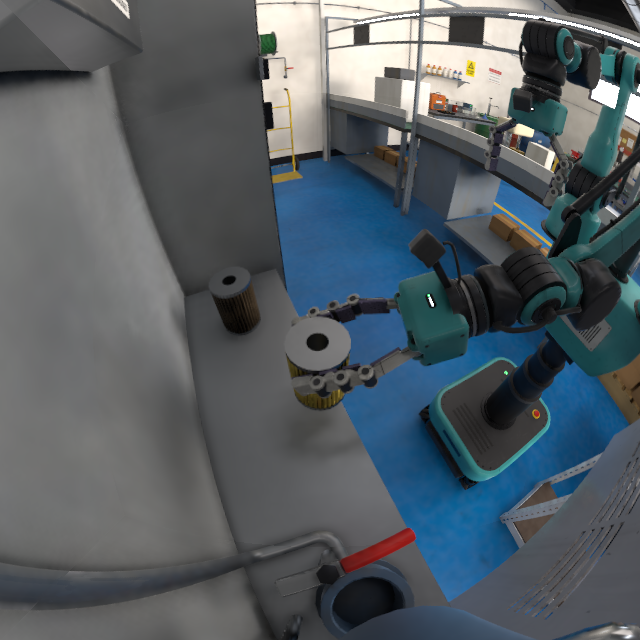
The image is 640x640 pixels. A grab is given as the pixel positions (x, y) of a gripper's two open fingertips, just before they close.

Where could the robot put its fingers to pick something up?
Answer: [[300, 556], [317, 595]]

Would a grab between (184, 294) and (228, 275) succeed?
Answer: No

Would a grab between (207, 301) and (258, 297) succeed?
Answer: Yes

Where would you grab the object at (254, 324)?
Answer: [[208, 302], [258, 285]]

